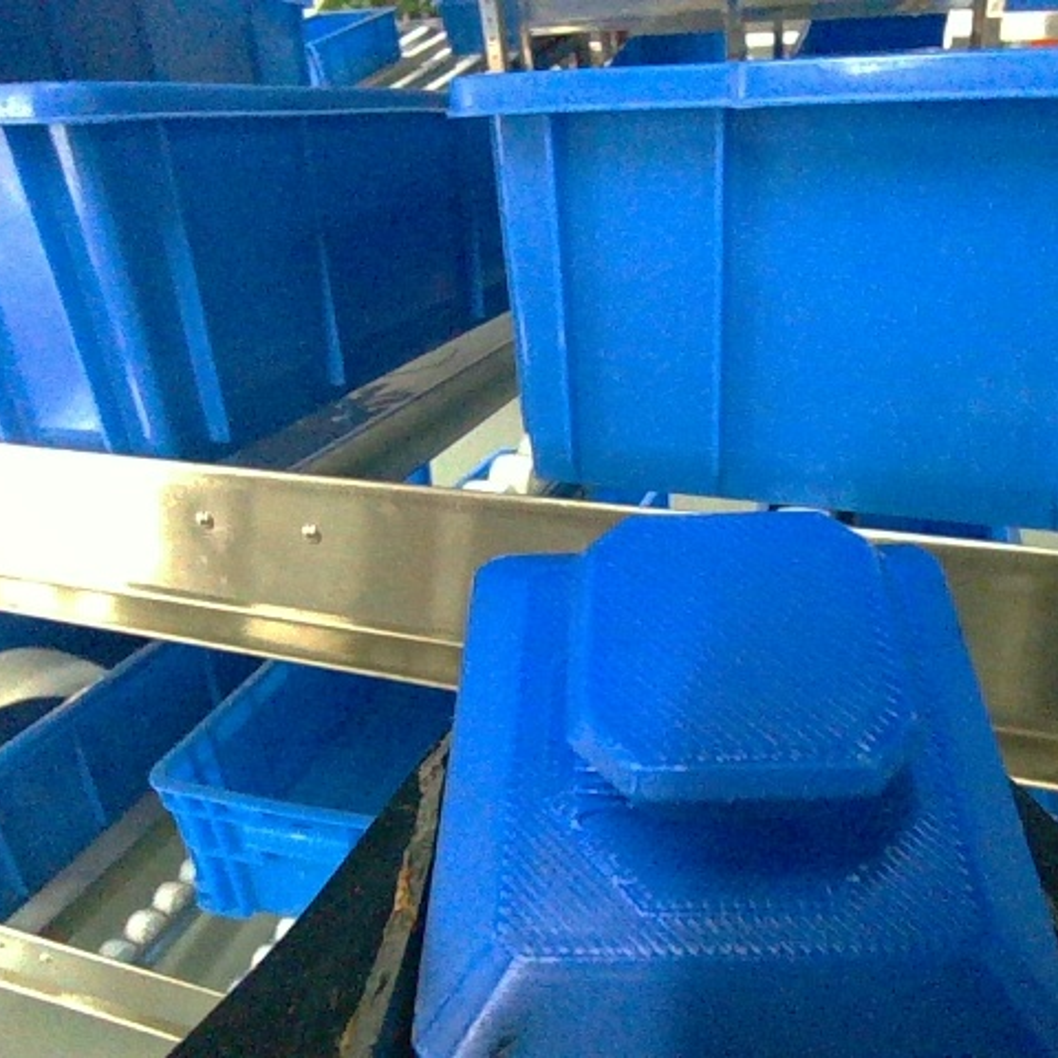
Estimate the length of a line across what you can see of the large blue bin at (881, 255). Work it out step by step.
Actual span ≈ 16.5 cm
Opposite edges: (881, 58), (881, 510)
Span in the image = 510 − 58 = 452 px
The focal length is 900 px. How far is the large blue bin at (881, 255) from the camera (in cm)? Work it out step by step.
Depth = focal length × actual span / span in the image = 900 × 16.5 / 452 = 32.9 cm
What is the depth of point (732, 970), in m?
0.06
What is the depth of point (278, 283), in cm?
45.1
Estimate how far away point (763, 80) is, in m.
0.30
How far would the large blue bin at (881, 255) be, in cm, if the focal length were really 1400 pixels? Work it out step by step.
Depth = focal length × actual span / span in the image = 1400 × 16.5 / 452 = 51.1 cm
